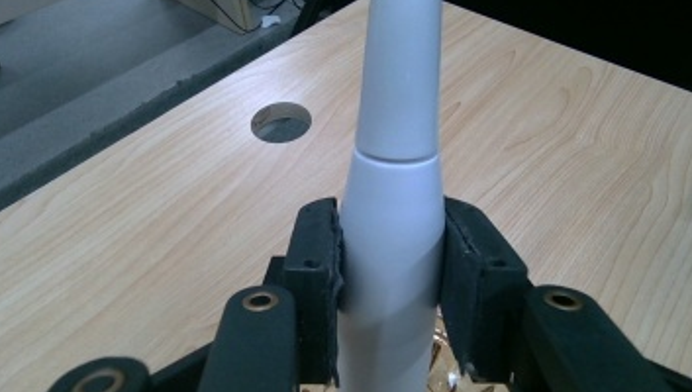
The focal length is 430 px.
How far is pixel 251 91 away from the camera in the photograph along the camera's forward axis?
0.37m

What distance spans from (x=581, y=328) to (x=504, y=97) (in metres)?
0.33

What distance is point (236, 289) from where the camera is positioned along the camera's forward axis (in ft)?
0.83

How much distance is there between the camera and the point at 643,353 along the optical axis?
0.733 feet

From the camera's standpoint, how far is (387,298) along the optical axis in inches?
3.60

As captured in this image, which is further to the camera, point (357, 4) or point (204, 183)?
point (357, 4)

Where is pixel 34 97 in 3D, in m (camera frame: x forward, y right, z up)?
(1.265, -0.938, 0.298)

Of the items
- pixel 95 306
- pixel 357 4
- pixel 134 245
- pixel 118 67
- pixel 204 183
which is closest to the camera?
pixel 95 306

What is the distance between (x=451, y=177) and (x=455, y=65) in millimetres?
136

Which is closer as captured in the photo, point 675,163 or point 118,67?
point 675,163

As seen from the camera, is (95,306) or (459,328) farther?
(95,306)

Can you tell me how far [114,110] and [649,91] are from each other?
1.27m

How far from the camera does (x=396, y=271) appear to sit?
89mm

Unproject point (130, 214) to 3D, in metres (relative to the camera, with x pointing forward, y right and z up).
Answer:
(0.290, -0.149, -0.013)

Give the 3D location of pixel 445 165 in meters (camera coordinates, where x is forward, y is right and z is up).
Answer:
(0.312, 0.073, 0.022)

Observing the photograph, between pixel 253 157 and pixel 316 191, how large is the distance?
0.196 ft

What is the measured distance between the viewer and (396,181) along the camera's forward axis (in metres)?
0.09

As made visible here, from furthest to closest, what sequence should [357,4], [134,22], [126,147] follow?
1. [134,22]
2. [357,4]
3. [126,147]

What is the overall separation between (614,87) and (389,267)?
1.205ft

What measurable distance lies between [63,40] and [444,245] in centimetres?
176.6

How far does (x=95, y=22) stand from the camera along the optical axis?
151.8cm

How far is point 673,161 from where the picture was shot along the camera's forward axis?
12.17 inches

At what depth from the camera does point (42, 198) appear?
299 mm
